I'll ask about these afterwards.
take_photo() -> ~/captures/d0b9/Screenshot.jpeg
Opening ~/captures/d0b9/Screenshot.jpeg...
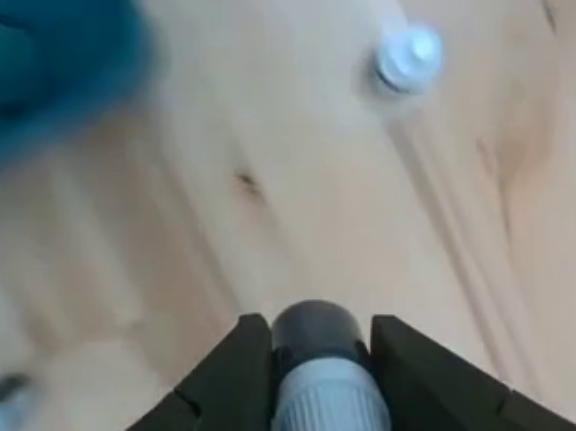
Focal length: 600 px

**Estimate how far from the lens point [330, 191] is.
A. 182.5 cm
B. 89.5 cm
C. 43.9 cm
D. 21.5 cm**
D.

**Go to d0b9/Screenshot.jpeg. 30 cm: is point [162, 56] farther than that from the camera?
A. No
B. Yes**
A.

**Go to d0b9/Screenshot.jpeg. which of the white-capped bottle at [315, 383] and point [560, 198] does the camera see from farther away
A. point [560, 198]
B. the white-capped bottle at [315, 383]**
A.

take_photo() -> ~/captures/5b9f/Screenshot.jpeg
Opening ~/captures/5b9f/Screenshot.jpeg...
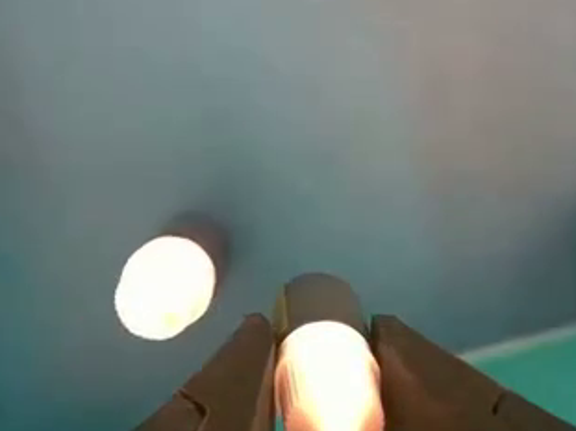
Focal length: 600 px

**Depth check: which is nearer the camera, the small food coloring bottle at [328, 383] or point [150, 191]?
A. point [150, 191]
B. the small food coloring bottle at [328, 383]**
B.

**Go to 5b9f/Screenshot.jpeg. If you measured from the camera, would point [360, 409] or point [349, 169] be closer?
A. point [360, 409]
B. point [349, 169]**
A.

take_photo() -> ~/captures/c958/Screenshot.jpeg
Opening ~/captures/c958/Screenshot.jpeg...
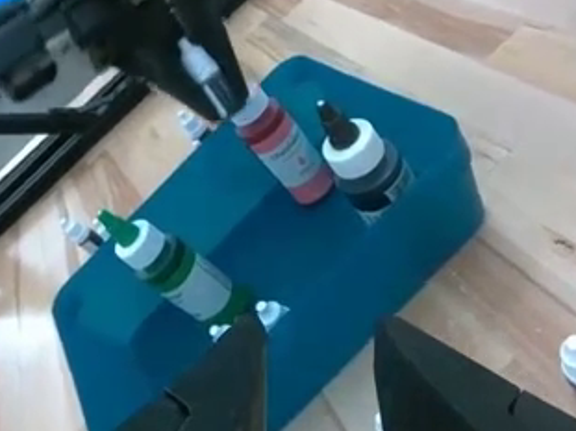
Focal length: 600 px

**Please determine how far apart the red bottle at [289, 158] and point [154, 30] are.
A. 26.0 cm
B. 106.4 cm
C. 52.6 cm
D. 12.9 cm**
D.

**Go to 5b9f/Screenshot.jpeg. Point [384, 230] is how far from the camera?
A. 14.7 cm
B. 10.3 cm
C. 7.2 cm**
A.

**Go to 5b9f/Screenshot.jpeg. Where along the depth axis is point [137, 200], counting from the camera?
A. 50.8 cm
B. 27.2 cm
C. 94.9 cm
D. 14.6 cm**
D.

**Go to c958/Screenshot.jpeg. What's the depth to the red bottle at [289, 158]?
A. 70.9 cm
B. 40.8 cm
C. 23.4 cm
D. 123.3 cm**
B.

